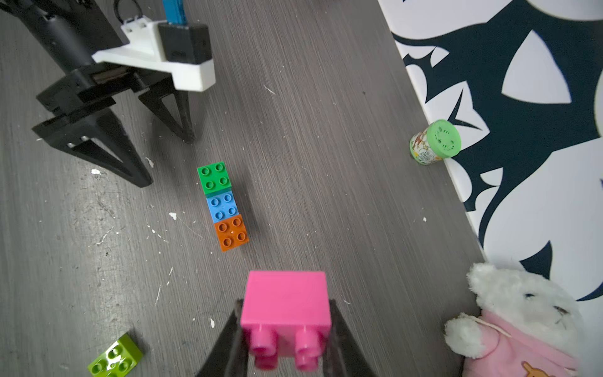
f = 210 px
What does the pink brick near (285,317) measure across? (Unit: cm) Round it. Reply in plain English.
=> Maybe 3 centimetres.
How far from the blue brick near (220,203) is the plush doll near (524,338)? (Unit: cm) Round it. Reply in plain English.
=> The distance is about 45 centimetres.
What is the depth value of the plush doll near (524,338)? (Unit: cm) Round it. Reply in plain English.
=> Roughly 30 centimetres from the viewpoint.
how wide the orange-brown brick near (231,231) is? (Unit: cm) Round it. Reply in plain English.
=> 3 centimetres, roughly.
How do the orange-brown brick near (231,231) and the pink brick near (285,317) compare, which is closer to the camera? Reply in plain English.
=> The pink brick.
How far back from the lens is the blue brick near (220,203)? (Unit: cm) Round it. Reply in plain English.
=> It's about 26 centimetres away.
